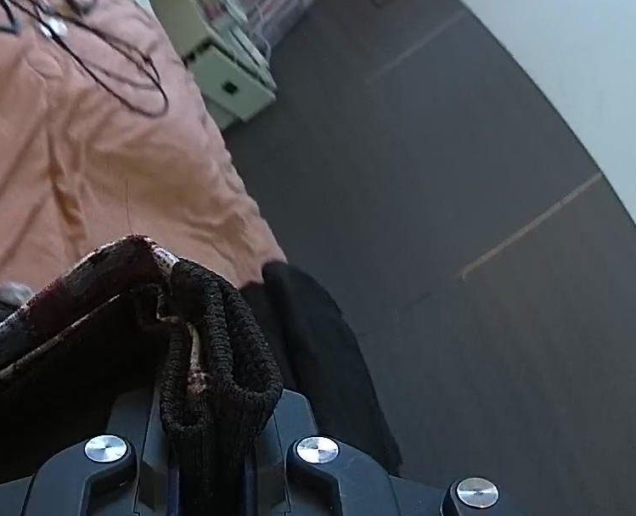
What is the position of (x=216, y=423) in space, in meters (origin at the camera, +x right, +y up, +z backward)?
(-0.016, -0.028, -0.086)

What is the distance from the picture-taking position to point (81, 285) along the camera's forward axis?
92 mm

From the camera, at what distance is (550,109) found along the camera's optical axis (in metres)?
1.42

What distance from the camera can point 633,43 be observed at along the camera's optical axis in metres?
1.34

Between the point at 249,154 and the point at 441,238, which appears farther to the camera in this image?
the point at 249,154

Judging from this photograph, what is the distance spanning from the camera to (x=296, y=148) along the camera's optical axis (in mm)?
1688

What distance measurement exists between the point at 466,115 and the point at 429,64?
20.9cm

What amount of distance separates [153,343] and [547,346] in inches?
56.44

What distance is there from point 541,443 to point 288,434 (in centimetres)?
145.6

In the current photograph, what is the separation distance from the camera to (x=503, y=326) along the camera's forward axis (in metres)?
1.40

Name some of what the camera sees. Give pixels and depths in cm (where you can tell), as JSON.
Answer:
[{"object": "pants", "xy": [218, 360]}, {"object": "nightstand", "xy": [234, 54], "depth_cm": 150.4}]

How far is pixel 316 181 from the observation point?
1649 mm

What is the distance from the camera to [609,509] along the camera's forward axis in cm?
119.5

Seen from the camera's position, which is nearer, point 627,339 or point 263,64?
point 627,339

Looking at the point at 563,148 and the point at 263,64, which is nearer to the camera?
the point at 563,148

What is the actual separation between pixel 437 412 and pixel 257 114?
44.25 inches

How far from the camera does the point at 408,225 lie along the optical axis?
1.53 metres

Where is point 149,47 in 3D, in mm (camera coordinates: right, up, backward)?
(-262, 337, -766)
